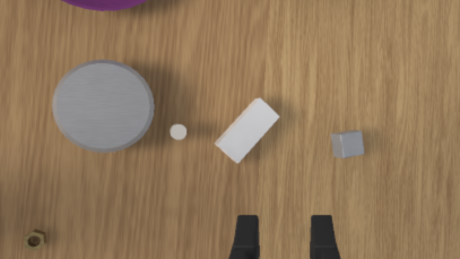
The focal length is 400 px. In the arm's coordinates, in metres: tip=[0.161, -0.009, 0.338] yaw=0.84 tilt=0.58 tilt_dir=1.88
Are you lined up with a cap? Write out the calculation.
Cap: pixel (178, 131)
Going straight down, the gripper lands at: (197, 158)
Error right in the image ≈ -0.021 m
Error up in the image ≈ 0.029 m
Image right, in the arm's axes = (cos(yaw), sin(yaw)) = (cos(0.84), sin(0.84)) = (0.667, 0.745)
Image up, in the arm's axes = (-sin(yaw), cos(yaw)) = (-0.745, 0.667)
Move = error right × image right + error up × image up = -0.021 × (0.667, 0.745) + 0.029 × (-0.745, 0.667) = (-0.036, 0.004) m
Goal = tip + move = (0.161, -0.009) + (-0.036, 0.004) = (0.125, -0.005) m
Length of the move = √((-0.036)² + 0.004²) = 0.036 m
Lined up (within 0.02 m)? 0.036 ≥ 0.02, so no
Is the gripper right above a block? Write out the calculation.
Block: pixel (246, 130)
Going straight down, the gripper lands at: (197, 158)
Error right in the image ≈ 0.048 m
Error up in the image ≈ 0.030 m
Image right, in the arm's axes = (cos(yaw), sin(yaw)) = (cos(0.84), sin(0.84)) = (0.667, 0.745)
Image up, in the arm's axes = (-sin(yaw), cos(yaw)) = (-0.745, 0.667)
Move = error right × image right + error up × image up = 0.048 × (0.667, 0.745) + 0.030 × (-0.745, 0.667) = (0.010, 0.056) m
Goal = tip + move = (0.161, -0.009) + (0.010, 0.056) = (0.171, 0.047) m
Length of the move = √(0.010² + 0.056²) = 0.057 m
Lined up (within 0.02 m)? 0.057 ≥ 0.02, so no
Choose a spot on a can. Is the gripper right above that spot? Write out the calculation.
Can: pixel (103, 105)
Going straight down, the gripper lands at: (197, 158)
Error right in the image ≈ -0.086 m
Error up in the image ≈ 0.054 m
Image right, in the arm's axes = (cos(yaw), sin(yaw)) = (cos(0.84), sin(0.84)) = (0.667, 0.745)
Image up, in the arm's axes = (-sin(yaw), cos(yaw)) = (-0.745, 0.667)
Move = error right × image right + error up × image up = -0.086 × (0.667, 0.745) + 0.054 × (-0.745, 0.667) = (-0.098, -0.028) m
Goal = tip + move = (0.161, -0.009) + (-0.098, -0.028) = (0.063, -0.037) m
Length of the move = √((-0.098)² + (-0.028)²) = 0.102 m
Lined up (within 0.02 m)? 0.102 ≥ 0.02, so no
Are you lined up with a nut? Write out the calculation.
Nut: pixel (33, 245)
Going straight down, the gripper lands at: (197, 158)
Error right in the image ≈ -0.150 m
Error up in the image ≈ -0.075 m
Image right, in the arm's axes = (cos(yaw), sin(yaw)) = (cos(0.84), sin(0.84)) = (0.667, 0.745)
Image up, in the arm's axes = (-sin(yaw), cos(yaw)) = (-0.745, 0.667)
Move = error right × image right + error up × image up = -0.150 × (0.667, 0.745) + (-0.075) × (-0.745, 0.667) = (-0.044, -0.162) m
Goal = tip + move = (0.161, -0.009) + (-0.044, -0.162) = (0.117, -0.171) m
Length of the move = √((-0.044)² + (-0.162)²) = 0.168 m
Lined up (within 0.02 m)? 0.168 ≥ 0.02, so no
